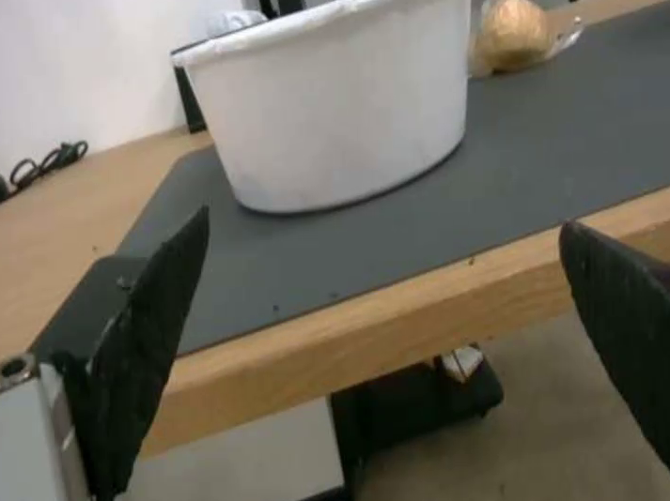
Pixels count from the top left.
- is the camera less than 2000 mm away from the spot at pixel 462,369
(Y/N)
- Y
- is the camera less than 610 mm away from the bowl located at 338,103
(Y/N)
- Y
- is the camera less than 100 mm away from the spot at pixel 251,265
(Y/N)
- N
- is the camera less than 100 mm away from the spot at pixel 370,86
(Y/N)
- N
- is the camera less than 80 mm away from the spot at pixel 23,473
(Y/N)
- Y
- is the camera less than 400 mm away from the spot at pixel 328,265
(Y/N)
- Y
